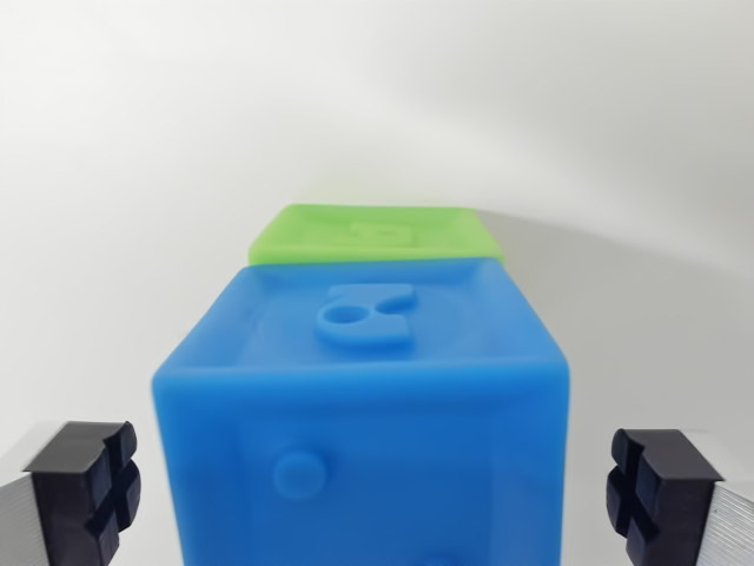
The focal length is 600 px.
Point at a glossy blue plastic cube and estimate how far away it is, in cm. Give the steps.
Location: (362, 413)
Edges: (158, 412), (566, 412)
Span in pixels = 566 − 158 = 408 px
Real span ≈ 5.2 cm
Distance = focal length × real span / span in pixels = 600 × 5.2 / 408 = 7.6 cm
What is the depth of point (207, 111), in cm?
16.4
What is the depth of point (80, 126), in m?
0.165
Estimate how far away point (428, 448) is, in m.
0.080
